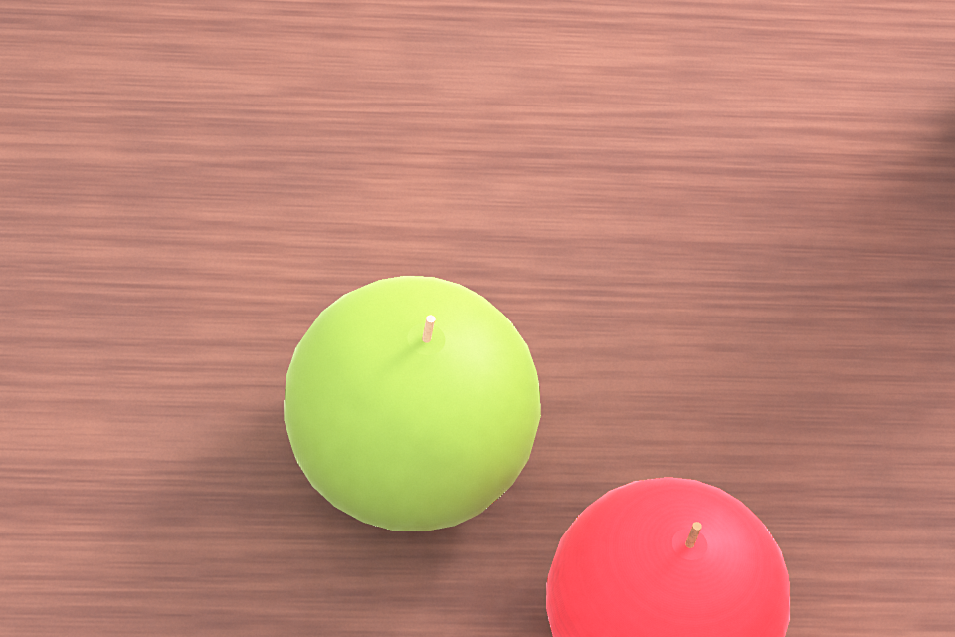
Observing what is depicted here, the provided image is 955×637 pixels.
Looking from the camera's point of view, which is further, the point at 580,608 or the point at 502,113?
the point at 502,113

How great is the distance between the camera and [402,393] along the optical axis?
75.9 cm

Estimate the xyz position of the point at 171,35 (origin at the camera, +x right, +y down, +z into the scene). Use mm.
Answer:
(-99, -92, 900)

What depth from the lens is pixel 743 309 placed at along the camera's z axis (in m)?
0.870

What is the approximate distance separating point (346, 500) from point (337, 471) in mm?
11

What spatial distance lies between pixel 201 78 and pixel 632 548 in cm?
24.0

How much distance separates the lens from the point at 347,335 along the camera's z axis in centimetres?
77.0

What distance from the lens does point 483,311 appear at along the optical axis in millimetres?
781

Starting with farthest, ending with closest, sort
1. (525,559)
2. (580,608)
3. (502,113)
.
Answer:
(502,113) > (525,559) > (580,608)

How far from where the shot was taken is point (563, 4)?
0.930m

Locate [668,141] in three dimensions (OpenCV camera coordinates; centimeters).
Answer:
(6.2, -5.8, 90.4)

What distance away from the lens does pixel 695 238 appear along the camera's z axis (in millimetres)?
883

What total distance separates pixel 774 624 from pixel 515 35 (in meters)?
0.252

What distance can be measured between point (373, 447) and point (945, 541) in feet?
0.612

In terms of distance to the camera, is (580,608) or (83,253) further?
(83,253)

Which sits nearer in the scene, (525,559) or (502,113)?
(525,559)

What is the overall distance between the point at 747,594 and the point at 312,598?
129mm

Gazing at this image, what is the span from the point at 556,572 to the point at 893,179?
21.7 centimetres

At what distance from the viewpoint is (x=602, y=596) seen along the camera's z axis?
0.746 meters

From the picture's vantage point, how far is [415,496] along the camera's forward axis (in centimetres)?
76.8

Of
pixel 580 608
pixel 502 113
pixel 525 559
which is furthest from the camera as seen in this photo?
pixel 502 113

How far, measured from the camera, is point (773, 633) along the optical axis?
755 mm

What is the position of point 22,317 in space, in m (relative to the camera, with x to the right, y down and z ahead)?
(-0.137, 0.000, 0.833)
